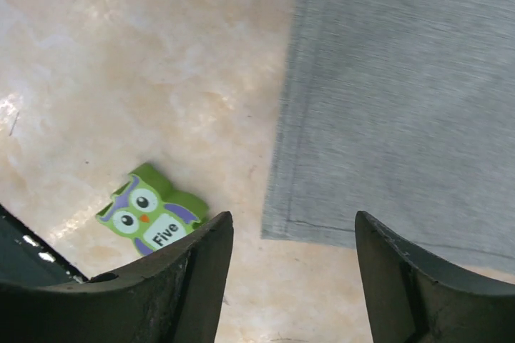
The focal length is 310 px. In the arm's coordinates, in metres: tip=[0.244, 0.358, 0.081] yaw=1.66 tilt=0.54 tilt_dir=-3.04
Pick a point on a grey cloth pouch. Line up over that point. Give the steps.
Grey cloth pouch: pixel (441, 133)
Going straight down, the gripper lands at: (295, 172)
Error right in the picture ≈ 0.094 m
Error up in the picture ≈ 0.029 m
Picture right, in the arm's axes = (cos(yaw), sin(yaw)) = (cos(1.66), sin(1.66)) = (-0.089, 0.996)
Picture up, in the arm's axes = (-sin(yaw), cos(yaw)) = (-0.996, -0.089)
Move = error right * picture right + error up * picture up = 0.094 * (-0.089, 0.996) + 0.029 * (-0.996, -0.089) = (-0.037, 0.091) m
New position = tip + move = (0.244, 0.358) + (-0.037, 0.091) = (0.207, 0.449) m
Distance to move = sqrt((-0.037)^2 + 0.091^2) = 0.098 m
Lined up before the move (within 0.02 m)? 0.098 >= 0.02, so no
